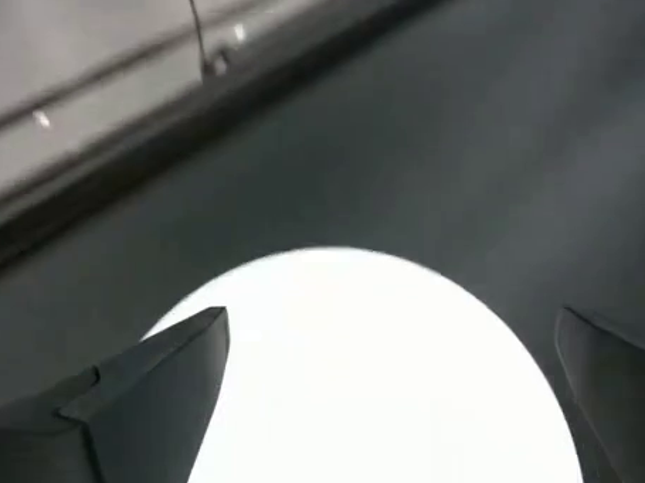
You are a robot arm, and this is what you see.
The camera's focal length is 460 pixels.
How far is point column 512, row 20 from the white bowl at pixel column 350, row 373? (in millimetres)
Around 351 millimetres, point to point.

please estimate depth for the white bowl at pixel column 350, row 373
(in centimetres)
It's 18.8 centimetres away.

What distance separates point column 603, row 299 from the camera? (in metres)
About 0.253 metres from the camera.

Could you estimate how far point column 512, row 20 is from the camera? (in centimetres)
About 38.7 centimetres from the camera.

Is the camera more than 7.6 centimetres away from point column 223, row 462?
Yes

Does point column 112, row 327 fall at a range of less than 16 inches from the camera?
Yes

